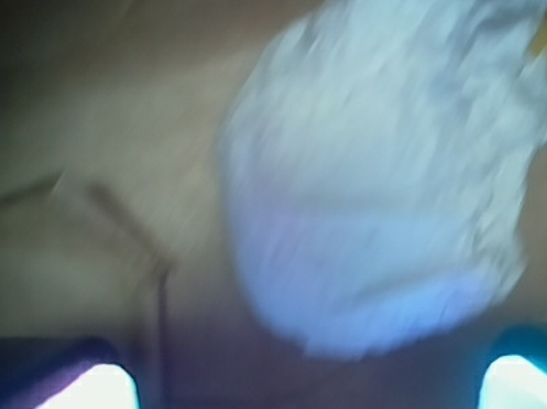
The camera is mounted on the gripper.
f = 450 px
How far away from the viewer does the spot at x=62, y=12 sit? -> 8.4 cm
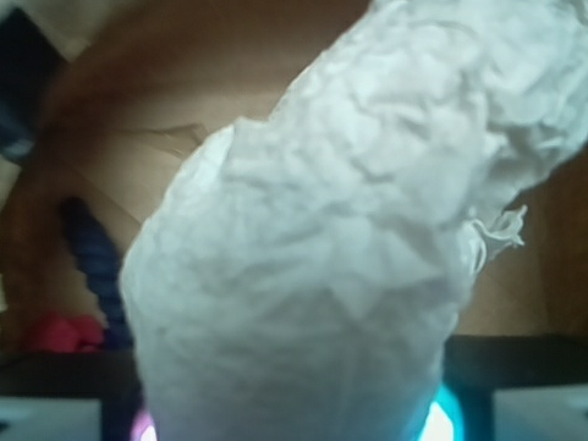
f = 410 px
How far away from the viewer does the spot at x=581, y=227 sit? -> 18.4 cm
